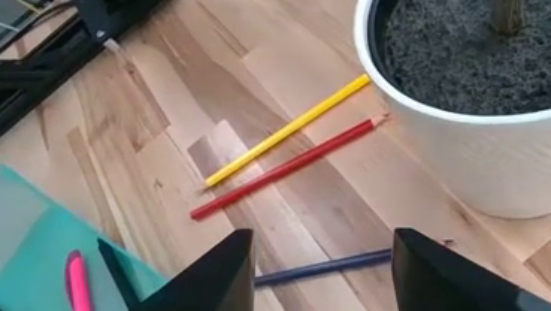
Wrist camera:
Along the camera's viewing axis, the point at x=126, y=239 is 0.413 m out.
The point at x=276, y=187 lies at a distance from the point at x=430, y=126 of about 0.192 m.
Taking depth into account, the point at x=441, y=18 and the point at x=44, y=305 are 0.386 m apart.
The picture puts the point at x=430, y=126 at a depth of 0.195 m.
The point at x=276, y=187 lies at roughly 0.373 m from the camera.
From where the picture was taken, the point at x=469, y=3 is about 0.232 m away.
